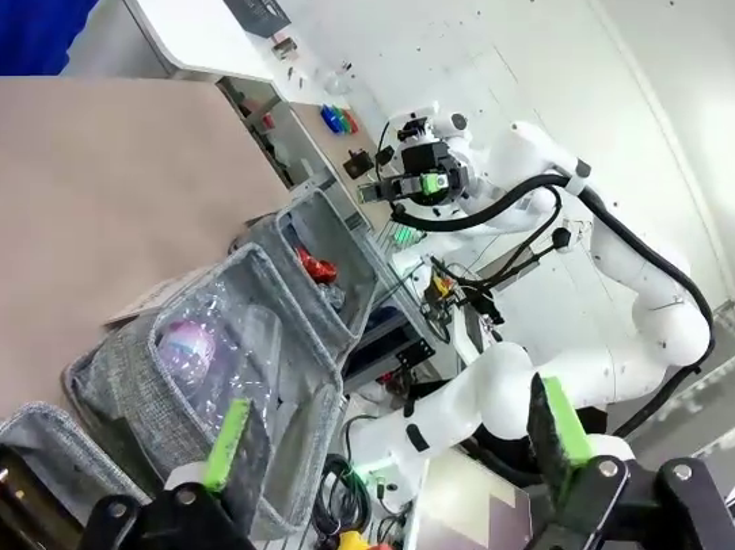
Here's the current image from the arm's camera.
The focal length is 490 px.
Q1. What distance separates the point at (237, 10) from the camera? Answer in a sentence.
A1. The point at (237, 10) lies at roughly 1.722m from the camera.

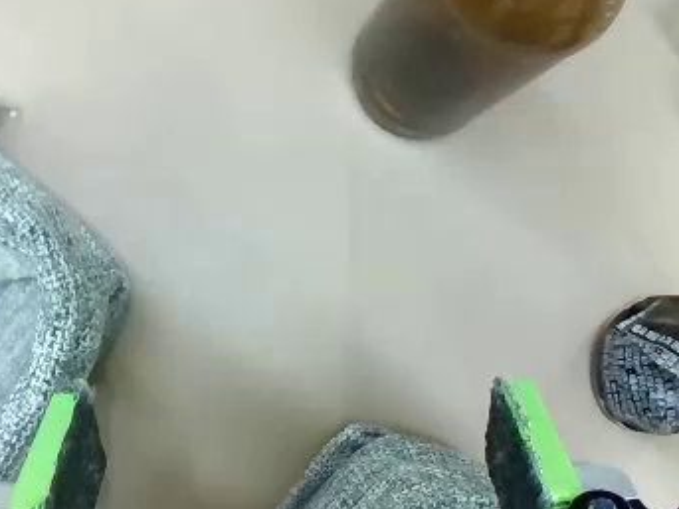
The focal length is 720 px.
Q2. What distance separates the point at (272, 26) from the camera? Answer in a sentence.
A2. The point at (272, 26) lies at roughly 0.266m from the camera.

